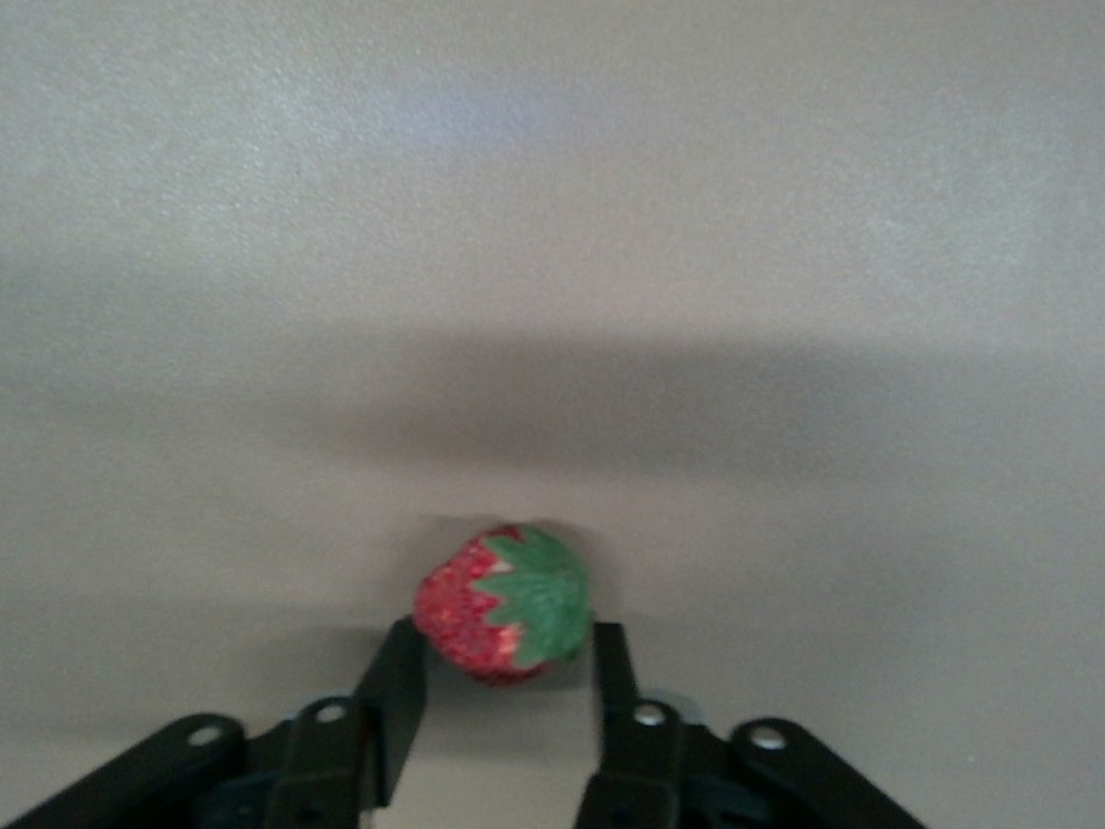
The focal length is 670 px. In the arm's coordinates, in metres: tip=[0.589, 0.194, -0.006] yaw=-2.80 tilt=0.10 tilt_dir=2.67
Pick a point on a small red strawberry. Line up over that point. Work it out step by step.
Small red strawberry: at (501, 608)
Going straight down, the gripper lands at: (512, 660)
Offset right in the image ≈ -0.001 m
Offset up in the image ≈ 0.026 m
Image right, in the arm's axes = (cos(yaw), sin(yaw)) = (cos(-2.80), sin(-2.80)) = (-0.942, -0.335)
Image up, in the arm's axes = (-sin(yaw), cos(yaw)) = (0.335, -0.942)
Move = offset right × image right + offset up × image up = -0.001 × (-0.942, -0.335) + 0.026 × (0.335, -0.942) = (0.010, -0.024) m
New position = tip + move = (0.589, 0.194) + (0.010, -0.024) = (0.599, 0.170) m
Length of the move = √(0.010² + (-0.024)²) = 0.026 m
Already lined up (within 0.02 m)? 0.026 ≥ 0.02, so no
